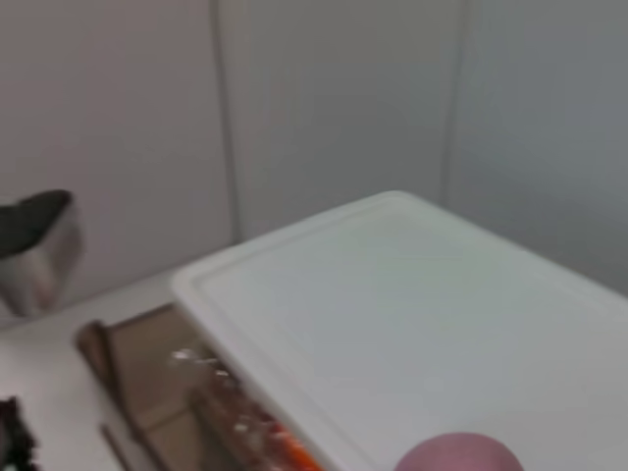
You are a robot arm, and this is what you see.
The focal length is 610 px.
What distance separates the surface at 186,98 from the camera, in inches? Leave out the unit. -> 29.8
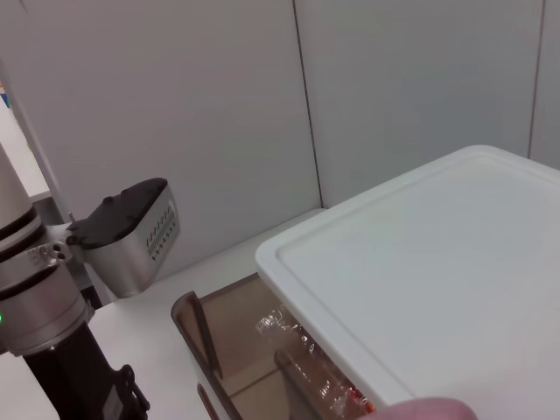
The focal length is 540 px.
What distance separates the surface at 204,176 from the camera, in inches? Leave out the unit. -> 30.9
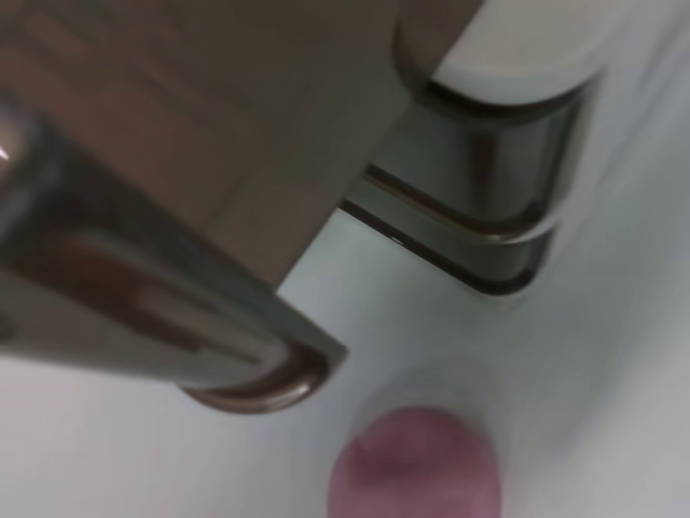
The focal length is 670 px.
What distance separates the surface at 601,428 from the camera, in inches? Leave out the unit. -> 11.6
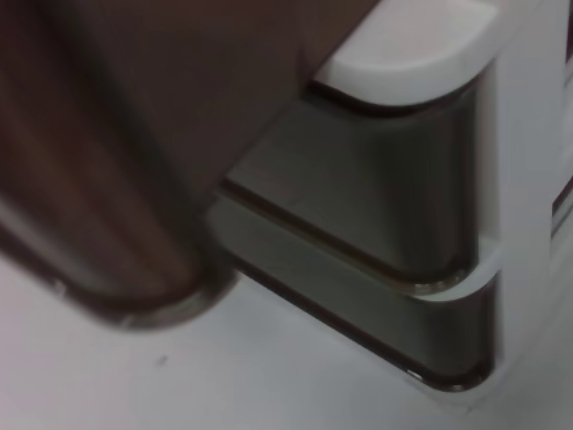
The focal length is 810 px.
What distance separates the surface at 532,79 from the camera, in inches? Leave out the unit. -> 7.6
